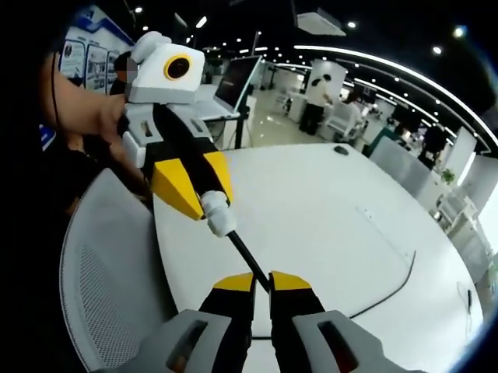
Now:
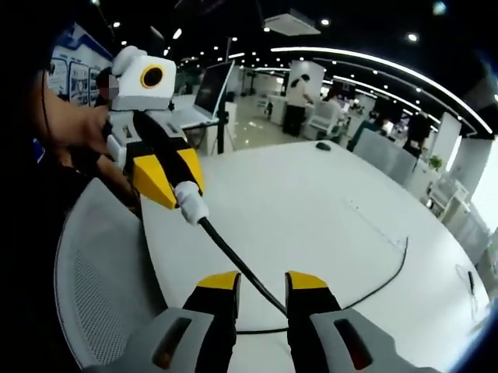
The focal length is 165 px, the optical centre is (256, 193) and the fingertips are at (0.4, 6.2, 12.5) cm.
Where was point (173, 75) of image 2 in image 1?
[201, 68]
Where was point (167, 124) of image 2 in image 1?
[191, 121]
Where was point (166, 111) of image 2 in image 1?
[190, 106]
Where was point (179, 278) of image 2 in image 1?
[190, 278]
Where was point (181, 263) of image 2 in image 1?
[193, 262]
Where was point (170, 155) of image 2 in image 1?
[196, 159]
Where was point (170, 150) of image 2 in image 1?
[195, 153]
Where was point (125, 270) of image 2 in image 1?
[133, 266]
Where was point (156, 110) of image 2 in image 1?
[179, 104]
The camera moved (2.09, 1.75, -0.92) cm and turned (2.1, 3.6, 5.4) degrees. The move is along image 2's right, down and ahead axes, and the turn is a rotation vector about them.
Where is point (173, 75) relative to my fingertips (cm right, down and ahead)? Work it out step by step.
In image 1: (201, 68)
Lens distortion: too large to triangulate
Depth by eye ≈ 13.6 cm
Right of the camera ≈ -9.5 cm
Down from the camera ≈ -13.6 cm
From the fingertips = (right, down, depth) - fingertips = (-9.5, -13.6, 13.6) - (0.4, 6.2, 12.5) = (-9.9, -19.8, 1.1) cm
If I closed now, would that point be between the fingertips? no
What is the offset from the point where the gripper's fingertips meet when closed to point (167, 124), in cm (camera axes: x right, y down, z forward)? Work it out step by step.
In image 1: (191, 121)
Lens distortion: too large to triangulate
Depth by eye ≈ 15.2 cm
Right of the camera ≈ -9.8 cm
Down from the camera ≈ -7.6 cm
From the fingertips = (right, down, depth) - fingertips = (-9.8, -7.6, 15.2) - (0.4, 6.2, 12.5) = (-10.2, -13.8, 2.7) cm
If I closed now, would that point be between the fingertips? no
